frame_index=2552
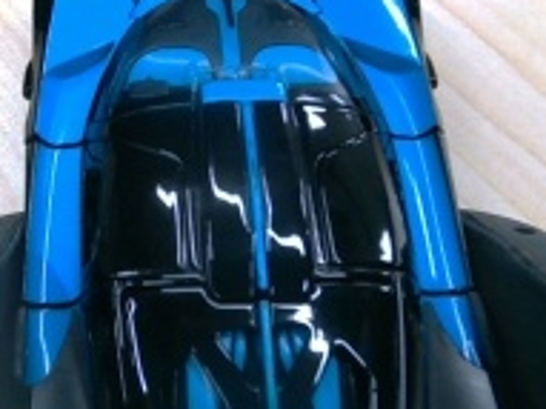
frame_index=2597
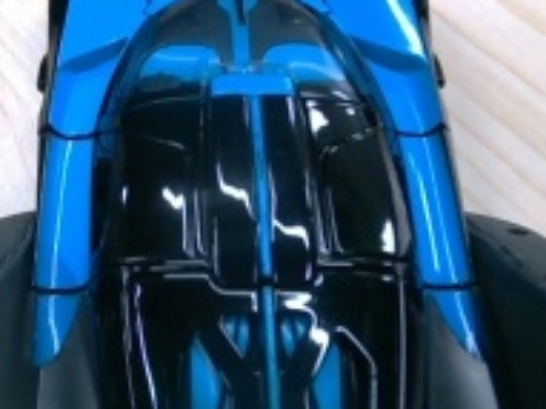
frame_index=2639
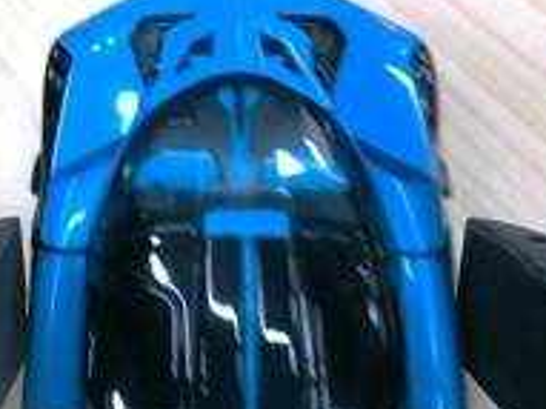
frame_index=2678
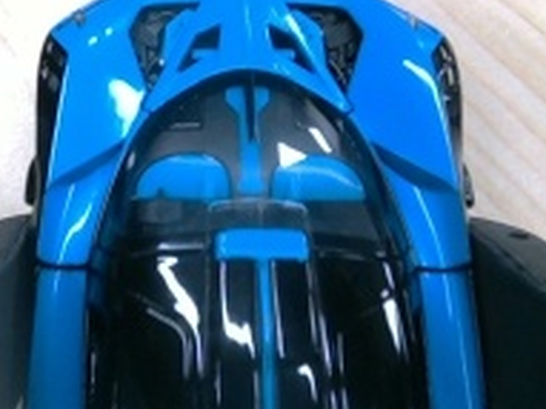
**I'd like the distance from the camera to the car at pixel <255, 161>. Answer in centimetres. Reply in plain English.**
Looks like 8.2 cm.

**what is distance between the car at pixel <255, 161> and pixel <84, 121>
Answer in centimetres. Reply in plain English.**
2.4 cm

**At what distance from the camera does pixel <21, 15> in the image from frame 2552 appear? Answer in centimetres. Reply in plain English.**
Somewhere near 13.0 cm.

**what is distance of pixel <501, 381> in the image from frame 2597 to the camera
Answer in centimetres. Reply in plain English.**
Somewhere near 7.6 cm.

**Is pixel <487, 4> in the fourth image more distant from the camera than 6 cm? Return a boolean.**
true

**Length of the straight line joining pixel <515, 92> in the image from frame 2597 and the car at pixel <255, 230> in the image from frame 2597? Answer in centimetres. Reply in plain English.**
Roughly 8.6 cm in a straight line.

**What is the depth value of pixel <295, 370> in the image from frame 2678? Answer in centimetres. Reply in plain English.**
It's 7.1 cm away.

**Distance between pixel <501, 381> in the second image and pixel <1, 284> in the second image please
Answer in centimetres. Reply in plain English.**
That's roughly 6.0 cm.

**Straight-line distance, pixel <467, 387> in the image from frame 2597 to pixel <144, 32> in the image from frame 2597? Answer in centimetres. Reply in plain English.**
approx 6.2 cm

